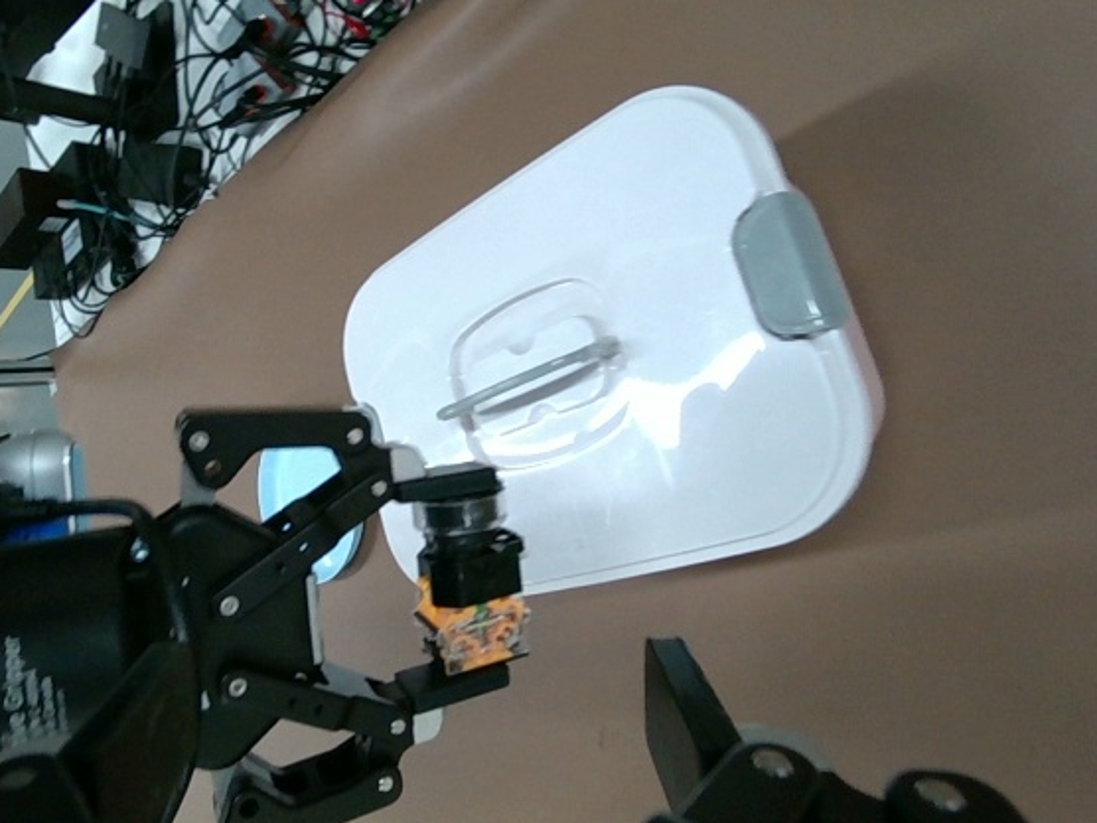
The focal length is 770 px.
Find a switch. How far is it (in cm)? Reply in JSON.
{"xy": [472, 581], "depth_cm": 22.5}
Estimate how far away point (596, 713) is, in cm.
60.4
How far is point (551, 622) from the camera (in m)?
0.632
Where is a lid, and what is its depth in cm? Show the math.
Position in the image: (626, 356)
Opposite edges: (504, 179), (747, 551)
Size in the image = √((747 − 504)² + (551 − 179)²) = 444 px
Physical size ≈ 24.7 cm
Distance from the camera = focal length × physical size ÷ size in the image = 770 × 24.7 ÷ 444 = 42.8 cm
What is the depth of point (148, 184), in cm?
106.9
